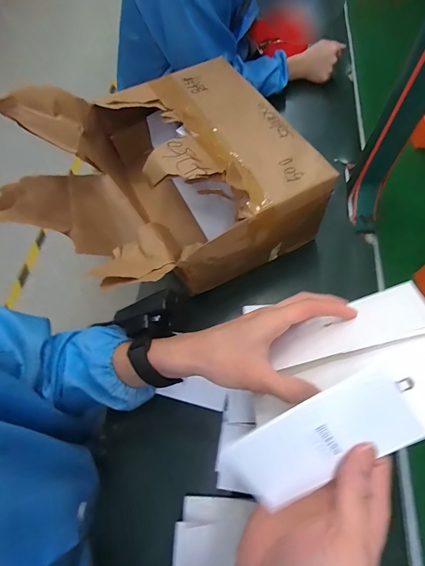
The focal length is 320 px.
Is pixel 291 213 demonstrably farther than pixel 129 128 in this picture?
No

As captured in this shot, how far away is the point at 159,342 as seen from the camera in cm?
33.5

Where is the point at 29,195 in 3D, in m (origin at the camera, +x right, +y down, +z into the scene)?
(-0.281, -0.137, 0.509)

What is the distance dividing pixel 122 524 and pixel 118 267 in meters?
0.33

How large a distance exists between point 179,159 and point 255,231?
0.14 m

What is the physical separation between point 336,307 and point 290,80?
65.7cm

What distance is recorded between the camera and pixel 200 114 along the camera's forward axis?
0.49 metres

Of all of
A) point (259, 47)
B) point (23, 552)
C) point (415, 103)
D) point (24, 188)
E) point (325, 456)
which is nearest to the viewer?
point (325, 456)

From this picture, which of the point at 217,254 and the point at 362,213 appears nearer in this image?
the point at 217,254

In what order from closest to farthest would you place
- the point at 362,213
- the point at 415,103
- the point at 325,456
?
the point at 325,456, the point at 415,103, the point at 362,213

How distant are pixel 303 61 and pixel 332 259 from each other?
0.50m

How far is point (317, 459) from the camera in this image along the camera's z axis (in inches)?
8.77

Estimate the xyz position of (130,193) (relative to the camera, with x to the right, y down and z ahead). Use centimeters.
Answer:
(-16.4, -18.7, 65.8)

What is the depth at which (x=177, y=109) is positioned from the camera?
480 millimetres

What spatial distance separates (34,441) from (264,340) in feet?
0.78

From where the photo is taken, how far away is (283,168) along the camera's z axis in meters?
0.43

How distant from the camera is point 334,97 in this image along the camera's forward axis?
70.0cm

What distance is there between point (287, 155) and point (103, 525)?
542 mm

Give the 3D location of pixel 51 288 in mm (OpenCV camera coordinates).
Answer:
(-673, 14, 1408)

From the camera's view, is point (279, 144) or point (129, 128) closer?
point (279, 144)

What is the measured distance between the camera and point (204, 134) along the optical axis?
465 mm

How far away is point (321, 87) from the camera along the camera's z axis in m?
0.71

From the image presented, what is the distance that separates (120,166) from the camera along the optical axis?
61.3 cm
